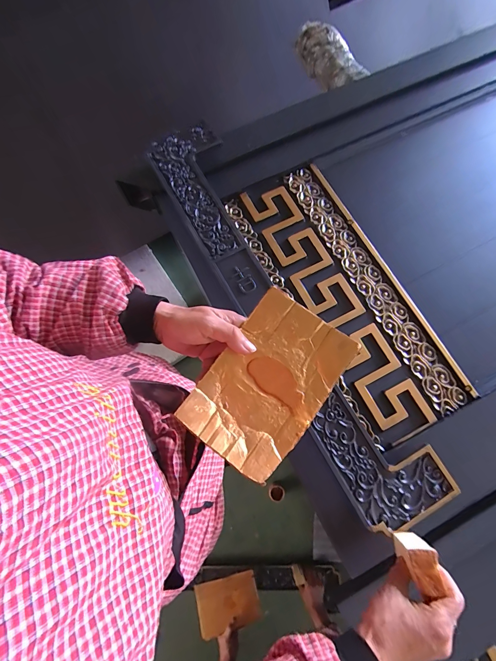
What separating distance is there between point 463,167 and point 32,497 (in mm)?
866

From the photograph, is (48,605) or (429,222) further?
(429,222)

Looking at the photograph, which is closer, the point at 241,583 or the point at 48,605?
the point at 48,605

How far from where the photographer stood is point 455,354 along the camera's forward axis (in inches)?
21.55

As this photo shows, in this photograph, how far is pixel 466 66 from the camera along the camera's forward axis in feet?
2.206

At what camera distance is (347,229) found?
61.2 centimetres

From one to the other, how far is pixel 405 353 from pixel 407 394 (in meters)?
0.073

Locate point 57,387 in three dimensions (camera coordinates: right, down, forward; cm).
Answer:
(-13.6, 4.0, 21.7)

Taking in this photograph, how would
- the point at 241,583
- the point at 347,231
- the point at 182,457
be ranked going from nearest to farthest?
the point at 182,457 < the point at 347,231 < the point at 241,583

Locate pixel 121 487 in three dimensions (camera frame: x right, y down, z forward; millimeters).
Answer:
(-96, 119, 230)

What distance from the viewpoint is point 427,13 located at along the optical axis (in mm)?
1276

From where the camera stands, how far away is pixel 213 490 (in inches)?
16.64

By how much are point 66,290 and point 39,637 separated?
260mm

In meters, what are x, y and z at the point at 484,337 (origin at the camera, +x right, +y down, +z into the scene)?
(0.429, 0.013, 0.553)

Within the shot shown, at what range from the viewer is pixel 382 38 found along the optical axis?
4.174ft

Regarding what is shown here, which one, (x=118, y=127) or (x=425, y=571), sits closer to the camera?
(x=425, y=571)

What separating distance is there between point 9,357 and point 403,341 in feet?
1.830

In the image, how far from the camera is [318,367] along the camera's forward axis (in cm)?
31.1

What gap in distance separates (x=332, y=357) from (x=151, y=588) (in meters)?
0.239

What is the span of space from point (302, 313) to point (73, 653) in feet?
0.959

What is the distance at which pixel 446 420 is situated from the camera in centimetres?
50.3

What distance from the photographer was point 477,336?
55.4cm

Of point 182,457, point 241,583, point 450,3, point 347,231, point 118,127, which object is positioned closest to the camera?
point 182,457
